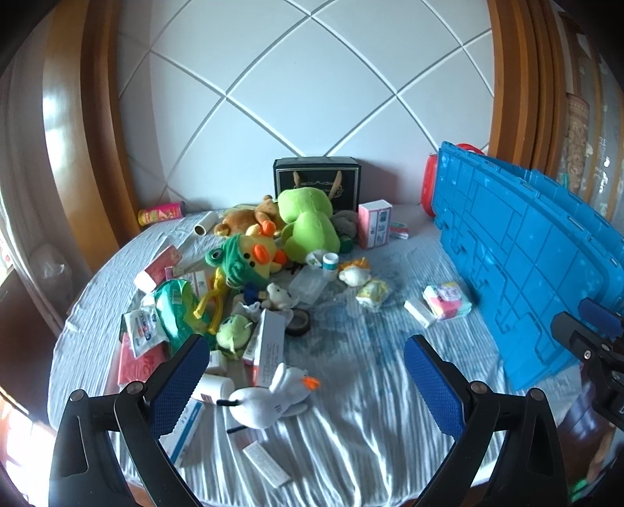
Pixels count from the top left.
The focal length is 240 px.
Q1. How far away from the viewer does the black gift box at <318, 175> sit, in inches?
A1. 28.4 inches

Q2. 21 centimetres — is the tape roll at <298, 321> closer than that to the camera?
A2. No

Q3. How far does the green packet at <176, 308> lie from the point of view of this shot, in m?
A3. 0.365 metres

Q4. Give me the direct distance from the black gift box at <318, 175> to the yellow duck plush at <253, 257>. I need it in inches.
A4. 15.4 inches

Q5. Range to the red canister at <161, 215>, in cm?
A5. 80.9 centimetres

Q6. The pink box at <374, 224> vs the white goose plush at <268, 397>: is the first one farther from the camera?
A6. Yes

